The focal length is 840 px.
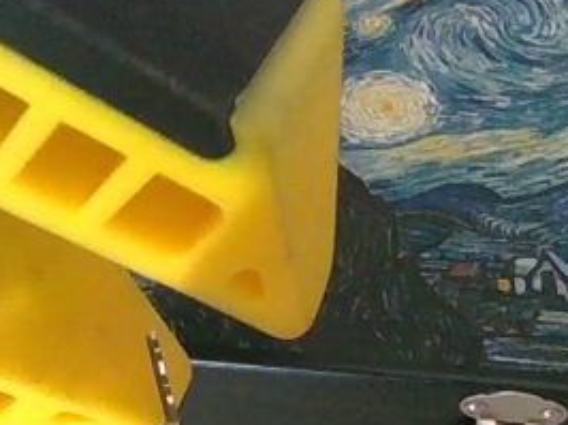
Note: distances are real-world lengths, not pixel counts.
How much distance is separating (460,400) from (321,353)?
33 mm

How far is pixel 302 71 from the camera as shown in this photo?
0.289 feet

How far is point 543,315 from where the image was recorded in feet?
0.66

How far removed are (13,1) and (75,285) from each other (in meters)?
0.07

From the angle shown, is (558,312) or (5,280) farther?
(558,312)

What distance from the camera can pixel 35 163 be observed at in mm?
80

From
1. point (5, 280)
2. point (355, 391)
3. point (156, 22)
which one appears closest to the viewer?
point (156, 22)

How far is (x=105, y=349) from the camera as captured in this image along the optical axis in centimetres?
12.2

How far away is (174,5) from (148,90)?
0.036ft

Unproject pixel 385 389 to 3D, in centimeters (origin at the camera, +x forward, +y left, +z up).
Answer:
(19.7, -2.3, -4.1)

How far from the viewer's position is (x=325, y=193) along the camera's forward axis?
0.10 meters

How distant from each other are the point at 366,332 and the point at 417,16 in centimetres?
12.1

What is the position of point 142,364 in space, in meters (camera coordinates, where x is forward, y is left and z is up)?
(0.126, 0.022, -0.023)

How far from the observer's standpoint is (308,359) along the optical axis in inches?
7.80

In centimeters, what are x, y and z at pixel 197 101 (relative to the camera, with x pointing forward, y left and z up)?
(7.3, 0.8, 1.0)

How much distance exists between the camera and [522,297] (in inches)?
8.09

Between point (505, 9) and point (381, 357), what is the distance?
13.3 cm

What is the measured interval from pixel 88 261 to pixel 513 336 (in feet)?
0.36

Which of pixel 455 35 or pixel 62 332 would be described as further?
pixel 455 35

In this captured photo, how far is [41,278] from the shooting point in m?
0.12

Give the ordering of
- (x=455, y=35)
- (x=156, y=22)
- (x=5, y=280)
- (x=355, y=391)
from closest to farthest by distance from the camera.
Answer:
(x=156, y=22) → (x=5, y=280) → (x=355, y=391) → (x=455, y=35)

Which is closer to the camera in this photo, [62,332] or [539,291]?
[62,332]

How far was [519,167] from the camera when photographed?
232mm
